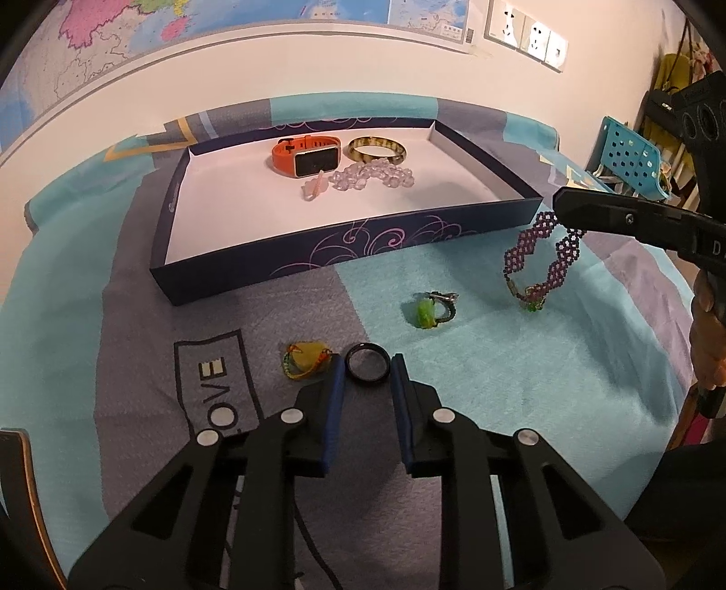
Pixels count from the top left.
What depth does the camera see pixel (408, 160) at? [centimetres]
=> approximately 27 cm
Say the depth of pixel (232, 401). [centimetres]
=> approximately 11 cm
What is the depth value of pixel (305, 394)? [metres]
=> approximately 0.09 m
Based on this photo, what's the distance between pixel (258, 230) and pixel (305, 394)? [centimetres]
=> approximately 13 cm
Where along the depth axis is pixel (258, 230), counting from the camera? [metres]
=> approximately 0.18 m
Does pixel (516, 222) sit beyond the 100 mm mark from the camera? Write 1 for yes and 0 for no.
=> 1
